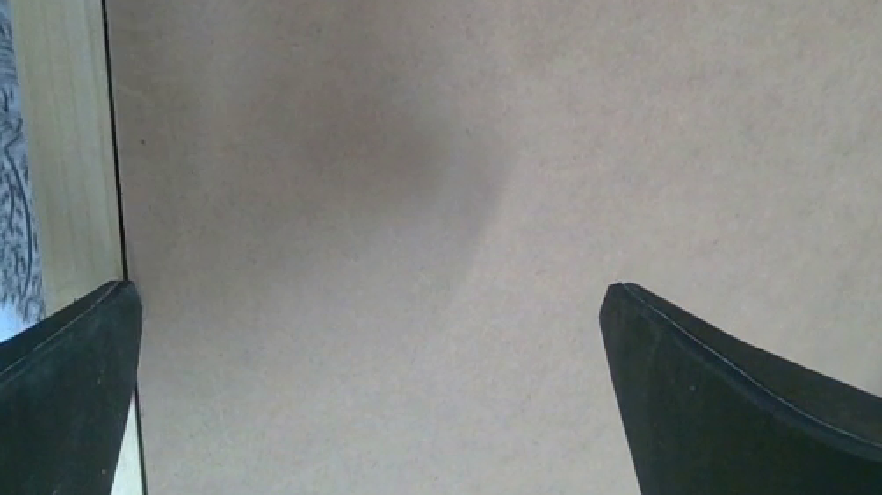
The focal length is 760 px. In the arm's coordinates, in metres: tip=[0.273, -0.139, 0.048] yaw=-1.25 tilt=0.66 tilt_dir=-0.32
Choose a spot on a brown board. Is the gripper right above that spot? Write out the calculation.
Brown board: pixel (675, 28)
Going straight down, the gripper lands at: (328, 231)
Error right in the image ≈ 0.093 m
Error up in the image ≈ 0.043 m
Image right, in the arm's axes = (cos(yaw), sin(yaw)) = (cos(-1.25), sin(-1.25)) = (0.315, -0.949)
Image up, in the arm's axes = (-sin(yaw), cos(yaw)) = (0.949, 0.315)
Move = error right × image right + error up × image up = 0.093 × (0.315, -0.949) + 0.043 × (0.949, 0.315) = (0.070, -0.075) m
Goal = tip + move = (0.273, -0.139) + (0.070, -0.075) = (0.343, -0.214) m
Distance to move = √(0.070² + (-0.075)²) = 0.103 m
Lined up (within 0.02 m)? 0.103 ≥ 0.02, so no
